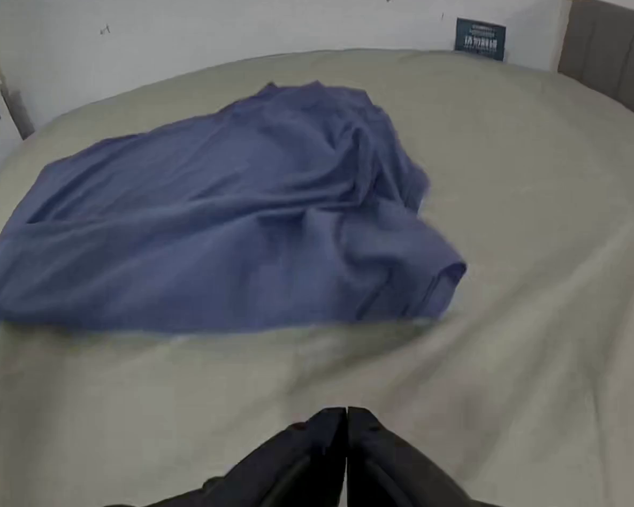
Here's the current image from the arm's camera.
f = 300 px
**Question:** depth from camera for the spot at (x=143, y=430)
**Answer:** 14.8 centimeters

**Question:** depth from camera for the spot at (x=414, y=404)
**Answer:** 14.5 centimeters

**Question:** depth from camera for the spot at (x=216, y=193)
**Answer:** 28.2 centimeters

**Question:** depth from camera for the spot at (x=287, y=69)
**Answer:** 62.6 centimeters

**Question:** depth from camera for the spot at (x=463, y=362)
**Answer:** 15.6 centimeters

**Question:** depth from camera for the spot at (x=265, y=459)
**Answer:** 6.7 centimeters

